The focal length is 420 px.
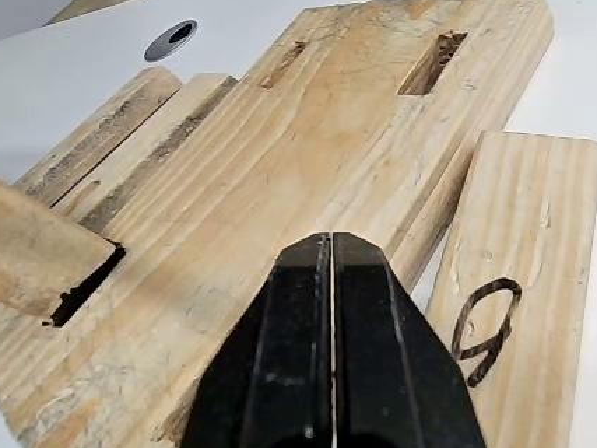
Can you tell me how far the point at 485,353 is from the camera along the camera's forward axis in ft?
0.339

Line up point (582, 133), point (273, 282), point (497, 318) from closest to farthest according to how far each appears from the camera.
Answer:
point (273, 282), point (497, 318), point (582, 133)

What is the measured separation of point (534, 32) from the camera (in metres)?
0.172

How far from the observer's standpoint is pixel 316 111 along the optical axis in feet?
0.588

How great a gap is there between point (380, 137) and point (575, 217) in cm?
6.7

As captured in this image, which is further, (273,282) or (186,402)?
(186,402)

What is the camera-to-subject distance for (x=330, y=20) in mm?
222

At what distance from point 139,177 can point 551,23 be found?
20.8cm

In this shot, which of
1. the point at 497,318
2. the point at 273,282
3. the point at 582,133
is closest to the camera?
the point at 273,282

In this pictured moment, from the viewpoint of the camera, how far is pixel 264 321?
0.070 m

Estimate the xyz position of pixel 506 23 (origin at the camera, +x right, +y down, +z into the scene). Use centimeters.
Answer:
(8.3, -8.0, 16.7)

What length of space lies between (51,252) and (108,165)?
91mm

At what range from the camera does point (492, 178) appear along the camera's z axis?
133mm

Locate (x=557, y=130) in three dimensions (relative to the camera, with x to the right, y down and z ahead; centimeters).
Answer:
(9.6, -3.5, 15.4)

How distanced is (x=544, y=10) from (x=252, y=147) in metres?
0.136

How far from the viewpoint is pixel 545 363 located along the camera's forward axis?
0.097m

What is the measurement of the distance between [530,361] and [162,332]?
112 millimetres

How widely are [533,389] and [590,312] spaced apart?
1.30 inches

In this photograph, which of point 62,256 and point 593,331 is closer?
point 593,331

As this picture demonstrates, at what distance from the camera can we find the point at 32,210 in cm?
16.8

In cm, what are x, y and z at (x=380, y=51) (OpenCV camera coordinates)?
(3.6, -7.5, 18.6)

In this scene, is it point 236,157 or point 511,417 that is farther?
point 236,157

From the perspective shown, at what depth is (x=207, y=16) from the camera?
408mm
